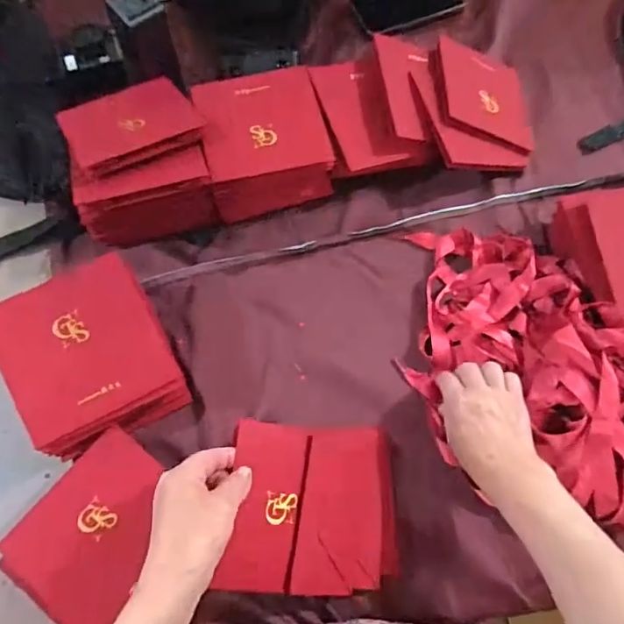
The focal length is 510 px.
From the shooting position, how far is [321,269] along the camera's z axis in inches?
23.68

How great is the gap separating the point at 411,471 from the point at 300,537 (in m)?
0.14

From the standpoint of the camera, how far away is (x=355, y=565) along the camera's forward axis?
0.48m

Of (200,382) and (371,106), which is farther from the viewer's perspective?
(371,106)

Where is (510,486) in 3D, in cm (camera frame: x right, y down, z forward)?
(17.2, 15.1, 44.0)

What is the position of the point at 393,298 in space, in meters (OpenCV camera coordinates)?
(0.096, -0.016, 0.603)

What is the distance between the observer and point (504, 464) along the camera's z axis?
451 millimetres

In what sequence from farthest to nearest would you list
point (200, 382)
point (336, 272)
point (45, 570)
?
point (336, 272) → point (200, 382) → point (45, 570)

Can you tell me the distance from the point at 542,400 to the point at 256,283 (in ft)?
1.06

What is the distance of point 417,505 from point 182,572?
0.26 meters

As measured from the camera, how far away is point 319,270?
601 millimetres

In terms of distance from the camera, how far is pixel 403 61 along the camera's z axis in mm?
617

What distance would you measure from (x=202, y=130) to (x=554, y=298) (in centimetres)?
43.5

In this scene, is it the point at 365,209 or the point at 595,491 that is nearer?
the point at 595,491

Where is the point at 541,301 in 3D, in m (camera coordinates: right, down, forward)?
(0.260, -0.011, 0.577)

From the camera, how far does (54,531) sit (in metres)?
0.46

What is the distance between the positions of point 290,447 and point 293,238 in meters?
0.26

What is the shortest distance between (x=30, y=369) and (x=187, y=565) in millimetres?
240

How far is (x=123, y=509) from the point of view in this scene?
1.557 ft

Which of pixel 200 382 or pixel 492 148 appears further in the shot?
pixel 492 148

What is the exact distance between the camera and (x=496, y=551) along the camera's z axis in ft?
1.66

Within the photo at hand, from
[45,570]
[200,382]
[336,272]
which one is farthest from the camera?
[336,272]

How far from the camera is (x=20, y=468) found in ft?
1.84
